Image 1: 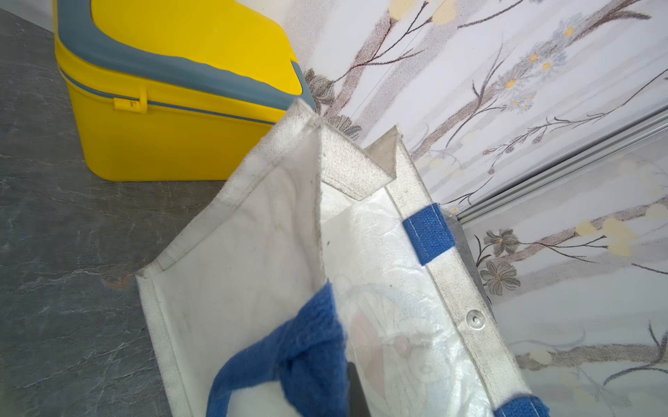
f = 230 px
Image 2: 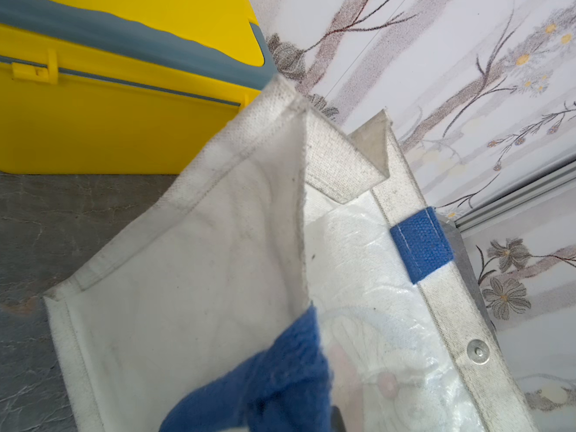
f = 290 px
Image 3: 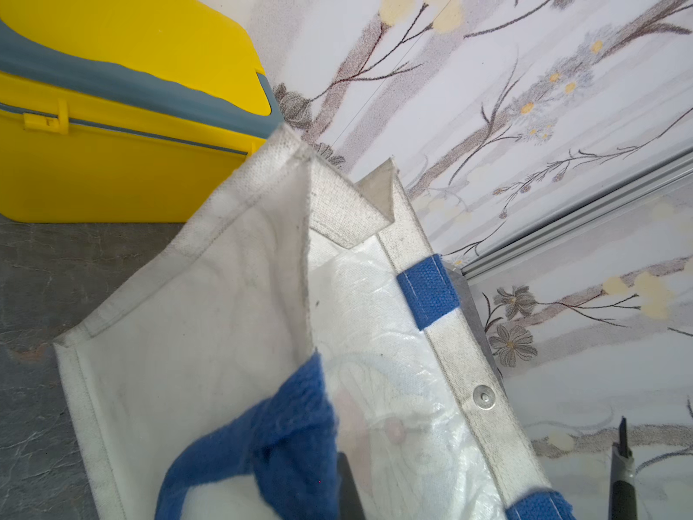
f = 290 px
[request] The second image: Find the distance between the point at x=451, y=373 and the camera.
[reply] 0.198 m.
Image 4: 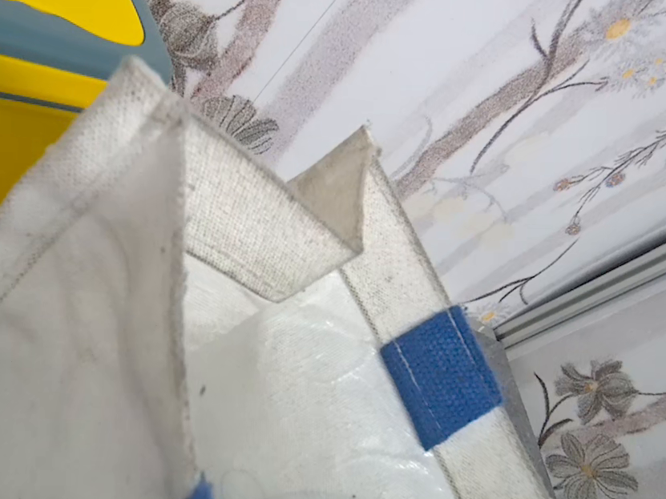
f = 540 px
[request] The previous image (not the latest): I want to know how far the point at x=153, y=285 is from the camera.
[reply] 0.159 m.
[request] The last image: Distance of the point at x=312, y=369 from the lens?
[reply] 0.204 m.
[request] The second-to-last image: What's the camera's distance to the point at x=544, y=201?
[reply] 0.712 m.
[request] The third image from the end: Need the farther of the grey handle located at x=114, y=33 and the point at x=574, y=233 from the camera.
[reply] The point at x=574, y=233.
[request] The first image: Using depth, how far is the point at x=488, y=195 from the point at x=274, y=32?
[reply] 0.797 m.
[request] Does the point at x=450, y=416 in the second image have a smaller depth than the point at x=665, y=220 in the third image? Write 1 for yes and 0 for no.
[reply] 1
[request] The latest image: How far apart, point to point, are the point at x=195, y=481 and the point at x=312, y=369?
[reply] 0.123 m.
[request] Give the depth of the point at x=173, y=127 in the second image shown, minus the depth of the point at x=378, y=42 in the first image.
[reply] -0.132 m.
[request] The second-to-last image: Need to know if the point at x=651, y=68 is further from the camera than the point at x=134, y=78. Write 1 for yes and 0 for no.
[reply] 1
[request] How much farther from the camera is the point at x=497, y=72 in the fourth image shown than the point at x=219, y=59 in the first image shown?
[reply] 0.353 m.
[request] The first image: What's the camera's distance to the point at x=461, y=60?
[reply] 0.422 m.
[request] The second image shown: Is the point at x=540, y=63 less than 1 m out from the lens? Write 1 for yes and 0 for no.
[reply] 1
